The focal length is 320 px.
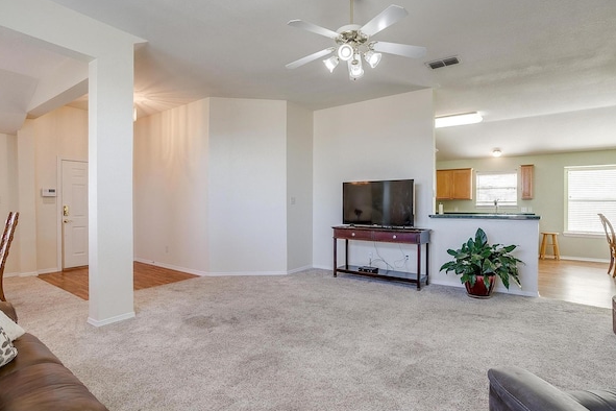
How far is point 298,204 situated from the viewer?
5.58 meters

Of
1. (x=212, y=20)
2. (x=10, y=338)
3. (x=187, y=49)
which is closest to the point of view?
(x=10, y=338)

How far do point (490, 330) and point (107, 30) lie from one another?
460 cm

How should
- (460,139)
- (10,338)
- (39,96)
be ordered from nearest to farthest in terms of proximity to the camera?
1. (10,338)
2. (39,96)
3. (460,139)

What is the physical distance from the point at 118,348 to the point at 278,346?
1.28m

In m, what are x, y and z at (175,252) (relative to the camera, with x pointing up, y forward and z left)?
(-0.85, 5.71, 2.37)

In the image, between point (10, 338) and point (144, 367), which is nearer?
point (10, 338)

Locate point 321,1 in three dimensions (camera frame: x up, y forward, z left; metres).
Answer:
(1.70, 2.68, -0.11)

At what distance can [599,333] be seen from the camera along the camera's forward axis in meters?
2.92

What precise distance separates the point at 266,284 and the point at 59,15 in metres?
3.69

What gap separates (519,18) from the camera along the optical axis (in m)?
2.90

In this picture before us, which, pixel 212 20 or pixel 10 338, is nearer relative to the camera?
pixel 10 338

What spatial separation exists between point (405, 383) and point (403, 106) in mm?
4001

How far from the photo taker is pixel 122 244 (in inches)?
124

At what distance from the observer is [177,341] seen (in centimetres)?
268

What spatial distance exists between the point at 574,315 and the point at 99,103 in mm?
5224

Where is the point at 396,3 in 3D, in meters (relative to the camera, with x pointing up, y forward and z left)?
(1.69, 2.70, -0.74)

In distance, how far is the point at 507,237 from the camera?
432cm

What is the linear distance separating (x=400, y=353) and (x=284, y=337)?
0.98 meters

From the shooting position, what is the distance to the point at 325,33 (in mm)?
2408

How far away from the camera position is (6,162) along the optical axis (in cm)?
515

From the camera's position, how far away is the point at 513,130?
655cm

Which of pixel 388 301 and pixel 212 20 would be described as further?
pixel 388 301
